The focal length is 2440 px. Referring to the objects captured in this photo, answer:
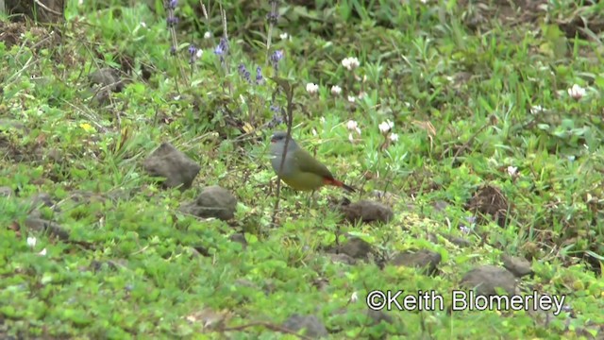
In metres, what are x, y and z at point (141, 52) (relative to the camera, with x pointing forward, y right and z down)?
(16.20, -1.07, -0.78)

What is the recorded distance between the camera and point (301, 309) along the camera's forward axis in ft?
32.4

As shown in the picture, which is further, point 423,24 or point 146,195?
point 423,24

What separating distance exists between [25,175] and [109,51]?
14.4 ft

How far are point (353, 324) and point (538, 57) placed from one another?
8.66 metres

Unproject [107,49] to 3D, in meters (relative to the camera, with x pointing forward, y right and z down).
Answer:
(15.80, -1.26, -0.78)

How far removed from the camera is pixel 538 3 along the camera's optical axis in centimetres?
1973

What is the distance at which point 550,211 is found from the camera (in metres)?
14.4

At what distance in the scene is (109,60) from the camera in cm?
1544

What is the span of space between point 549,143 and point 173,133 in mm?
3189

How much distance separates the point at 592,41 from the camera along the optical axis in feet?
62.0

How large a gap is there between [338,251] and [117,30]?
5.09 metres

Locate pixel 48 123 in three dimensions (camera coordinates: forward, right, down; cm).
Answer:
(1295, -134, -25)

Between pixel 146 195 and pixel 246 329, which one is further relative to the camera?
pixel 146 195

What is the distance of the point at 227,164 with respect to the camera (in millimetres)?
13672

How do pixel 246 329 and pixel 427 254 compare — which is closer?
pixel 246 329

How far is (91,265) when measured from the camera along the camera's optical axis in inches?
394

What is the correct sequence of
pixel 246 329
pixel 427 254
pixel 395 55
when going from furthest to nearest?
pixel 395 55
pixel 427 254
pixel 246 329

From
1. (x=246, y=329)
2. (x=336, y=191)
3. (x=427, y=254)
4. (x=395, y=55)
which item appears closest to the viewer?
(x=246, y=329)

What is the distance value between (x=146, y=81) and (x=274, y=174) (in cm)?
240

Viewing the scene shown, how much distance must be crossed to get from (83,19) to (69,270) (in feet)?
21.8

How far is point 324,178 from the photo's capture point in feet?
42.7

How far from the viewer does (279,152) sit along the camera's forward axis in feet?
43.3
